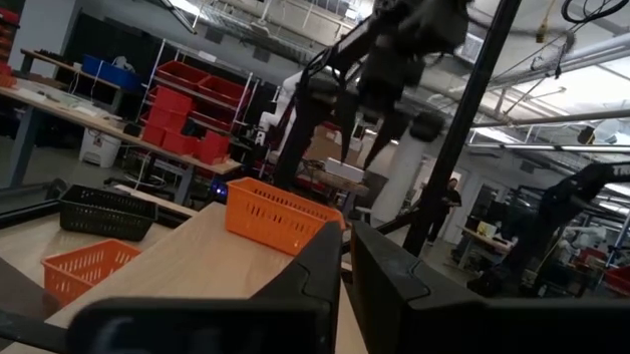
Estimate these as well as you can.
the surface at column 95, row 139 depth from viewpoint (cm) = 359.3
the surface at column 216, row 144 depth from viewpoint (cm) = 231.3
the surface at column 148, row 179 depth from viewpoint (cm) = 356.9
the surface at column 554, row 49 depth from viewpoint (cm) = 275.3
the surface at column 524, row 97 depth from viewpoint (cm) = 365.5
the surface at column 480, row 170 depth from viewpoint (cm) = 448.3
